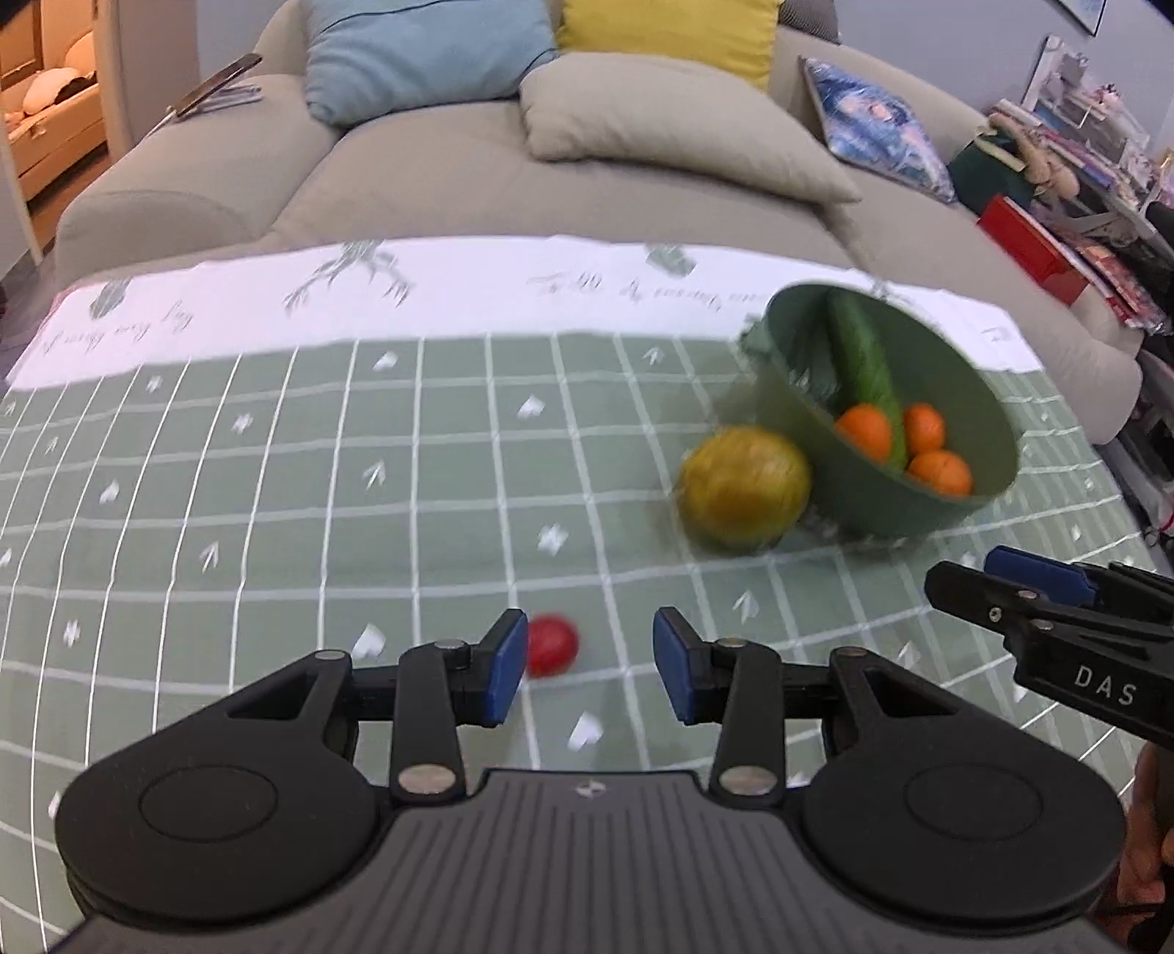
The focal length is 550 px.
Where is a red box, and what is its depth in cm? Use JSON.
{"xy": [1028, 243], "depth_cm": 76.0}
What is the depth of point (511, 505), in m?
0.299
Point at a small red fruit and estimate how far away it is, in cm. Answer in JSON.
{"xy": [551, 644], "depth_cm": 23.5}
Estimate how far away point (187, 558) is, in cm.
24.3
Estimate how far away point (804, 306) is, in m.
0.357
